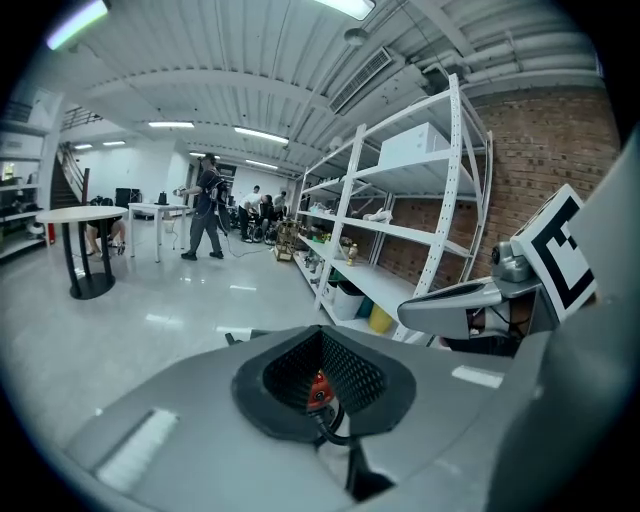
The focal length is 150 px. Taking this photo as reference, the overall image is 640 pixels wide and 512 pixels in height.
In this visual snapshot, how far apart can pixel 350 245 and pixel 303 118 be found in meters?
2.755

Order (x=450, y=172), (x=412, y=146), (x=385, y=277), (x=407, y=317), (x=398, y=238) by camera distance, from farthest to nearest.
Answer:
1. (x=398, y=238)
2. (x=385, y=277)
3. (x=412, y=146)
4. (x=450, y=172)
5. (x=407, y=317)

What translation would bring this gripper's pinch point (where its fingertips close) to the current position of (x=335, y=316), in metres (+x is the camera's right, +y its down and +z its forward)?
(0.129, 0.483, 1.131)

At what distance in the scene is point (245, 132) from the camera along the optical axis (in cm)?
249.6

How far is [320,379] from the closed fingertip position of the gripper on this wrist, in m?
0.533

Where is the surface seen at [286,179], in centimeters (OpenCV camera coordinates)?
(-127.1, -288.0, 542.0)

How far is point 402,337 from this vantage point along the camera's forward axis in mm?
634

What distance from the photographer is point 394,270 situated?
4.871 ft

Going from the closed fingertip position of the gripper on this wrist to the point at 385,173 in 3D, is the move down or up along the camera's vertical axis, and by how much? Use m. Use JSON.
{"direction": "up", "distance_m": 0.650}

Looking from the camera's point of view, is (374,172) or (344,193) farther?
(344,193)

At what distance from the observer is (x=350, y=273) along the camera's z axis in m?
1.155

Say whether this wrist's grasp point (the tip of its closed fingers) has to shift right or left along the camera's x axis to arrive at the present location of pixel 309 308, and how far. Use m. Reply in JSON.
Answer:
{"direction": "left", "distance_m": 0.116}

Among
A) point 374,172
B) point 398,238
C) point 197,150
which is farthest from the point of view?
point 197,150

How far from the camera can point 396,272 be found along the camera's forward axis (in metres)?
1.464

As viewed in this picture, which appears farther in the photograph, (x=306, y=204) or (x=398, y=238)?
(x=306, y=204)

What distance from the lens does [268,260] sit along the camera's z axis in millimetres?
2682

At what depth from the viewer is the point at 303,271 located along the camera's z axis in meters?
2.198

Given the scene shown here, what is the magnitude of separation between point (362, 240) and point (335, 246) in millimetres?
705

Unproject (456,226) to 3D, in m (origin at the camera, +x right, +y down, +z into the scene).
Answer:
(1.089, -0.220, 0.954)

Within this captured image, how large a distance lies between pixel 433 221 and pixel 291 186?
538.2cm

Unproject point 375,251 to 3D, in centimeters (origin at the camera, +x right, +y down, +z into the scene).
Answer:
(64.8, -3.0, 169.1)

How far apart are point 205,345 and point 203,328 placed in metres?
0.171

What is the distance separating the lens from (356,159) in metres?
1.257

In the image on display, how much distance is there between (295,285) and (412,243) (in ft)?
4.926

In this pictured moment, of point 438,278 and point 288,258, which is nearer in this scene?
point 438,278

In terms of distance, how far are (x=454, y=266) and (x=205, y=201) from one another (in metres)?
2.887

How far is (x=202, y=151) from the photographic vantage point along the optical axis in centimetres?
387.4
